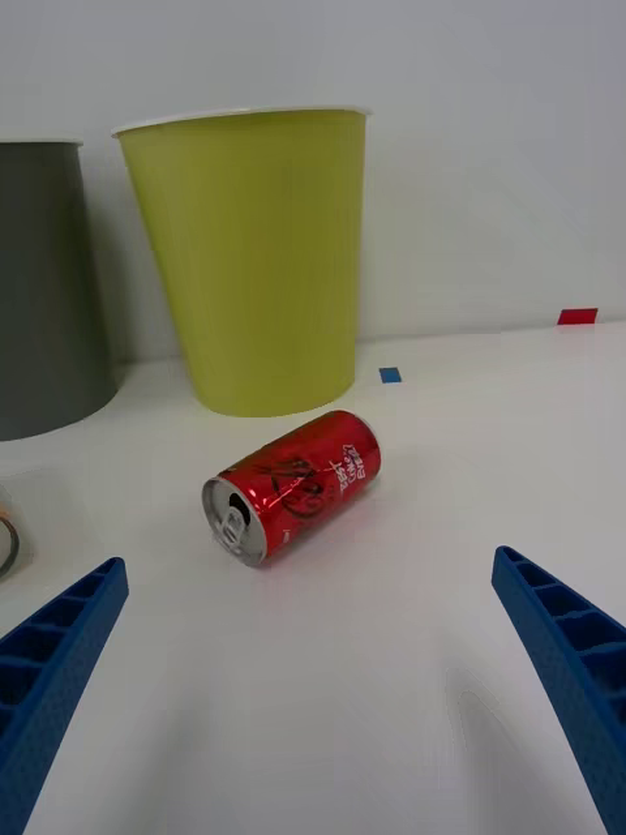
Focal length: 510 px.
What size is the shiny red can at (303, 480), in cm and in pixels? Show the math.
True size ≈ 11.3 cm
Edges: (214, 536), (375, 437)
Size in pixels = √((375 − 214)² + (536 − 437)²) = 189 px
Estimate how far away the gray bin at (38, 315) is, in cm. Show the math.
True size ≈ 23.3 cm
Edges: (59, 141), (59, 427)
Size in pixels = 427 − 141 = 286 px
Distance = focal length × true size / size in pixels = 510 × 23.3 / 286 = 41.5 cm
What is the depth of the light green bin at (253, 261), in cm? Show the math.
True size ≈ 23.1 cm
Edges: (240, 112), (240, 416)
Size in pixels = 416 − 112 = 304 px
Distance = focal length × true size / size in pixels = 510 × 23.1 / 304 = 38.8 cm
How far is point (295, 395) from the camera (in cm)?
44.0
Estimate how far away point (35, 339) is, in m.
0.42
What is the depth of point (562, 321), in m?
0.61
